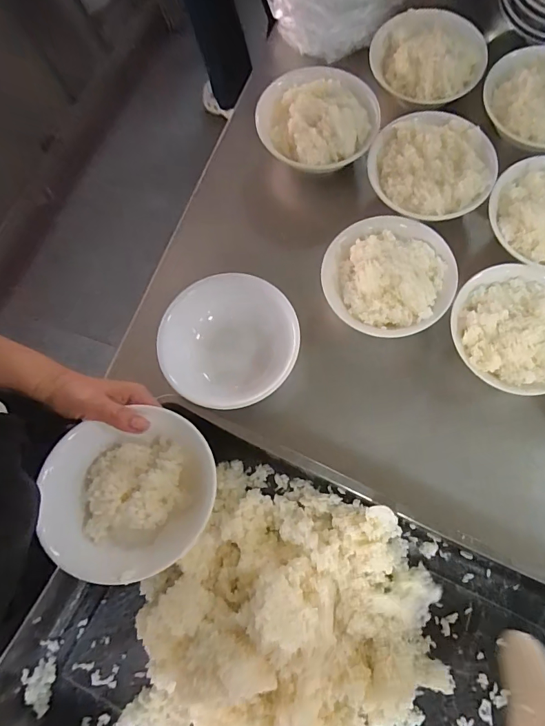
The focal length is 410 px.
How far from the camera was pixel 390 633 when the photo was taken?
15.61 inches

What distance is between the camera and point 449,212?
546 mm

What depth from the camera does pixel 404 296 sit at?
0.503 meters

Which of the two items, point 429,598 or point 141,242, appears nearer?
point 429,598

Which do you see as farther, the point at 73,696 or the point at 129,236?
the point at 129,236

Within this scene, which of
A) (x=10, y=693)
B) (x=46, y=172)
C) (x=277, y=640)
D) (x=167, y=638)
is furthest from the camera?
(x=46, y=172)

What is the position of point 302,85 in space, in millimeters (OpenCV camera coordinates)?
(57, -391, 652)

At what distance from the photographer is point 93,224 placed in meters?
1.795

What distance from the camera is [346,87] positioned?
63.9 cm

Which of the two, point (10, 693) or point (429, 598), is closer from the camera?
point (429, 598)

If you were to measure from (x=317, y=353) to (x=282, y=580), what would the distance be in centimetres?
30.5

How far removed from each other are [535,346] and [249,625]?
1.422ft

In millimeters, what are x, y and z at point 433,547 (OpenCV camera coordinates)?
(193, 221, 436)

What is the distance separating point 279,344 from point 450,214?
28.8 cm

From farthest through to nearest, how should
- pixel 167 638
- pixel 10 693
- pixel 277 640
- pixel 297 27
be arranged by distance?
pixel 297 27 > pixel 10 693 > pixel 167 638 > pixel 277 640

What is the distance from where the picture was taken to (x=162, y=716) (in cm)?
42.2

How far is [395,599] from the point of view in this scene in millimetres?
400

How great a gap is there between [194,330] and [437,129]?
0.430 m

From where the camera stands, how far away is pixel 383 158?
0.591 m

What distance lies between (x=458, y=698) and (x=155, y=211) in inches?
73.07

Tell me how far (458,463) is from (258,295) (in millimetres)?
333

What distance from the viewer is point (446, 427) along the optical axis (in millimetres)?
502

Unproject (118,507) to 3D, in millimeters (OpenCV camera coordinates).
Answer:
(-149, 154, 439)
